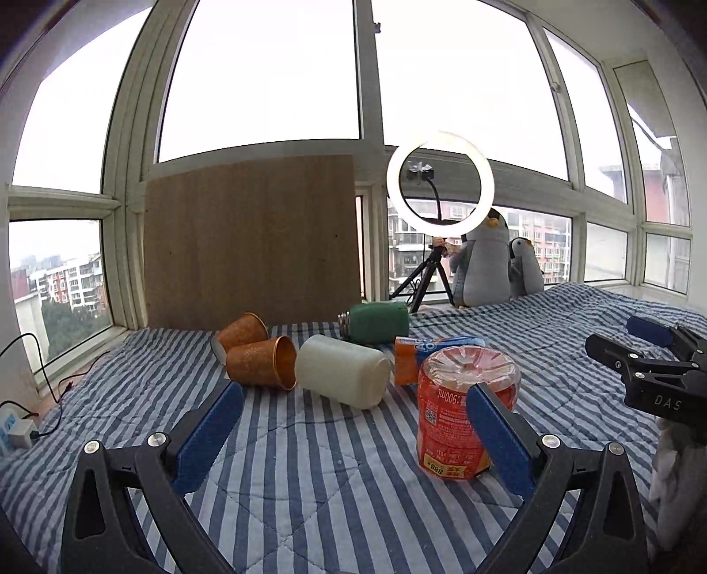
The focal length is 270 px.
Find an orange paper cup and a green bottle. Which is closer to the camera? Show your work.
Orange paper cup: at (266, 363), depth ~ 31.7 cm
Green bottle: at (379, 321), depth ~ 47.8 cm
Compare the depths: 31.7 < 47.8
Closer to the camera: orange paper cup
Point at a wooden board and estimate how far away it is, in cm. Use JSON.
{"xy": [261, 236], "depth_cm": 58.3}
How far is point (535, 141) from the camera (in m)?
0.754
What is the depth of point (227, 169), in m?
0.549
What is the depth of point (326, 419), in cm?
28.5
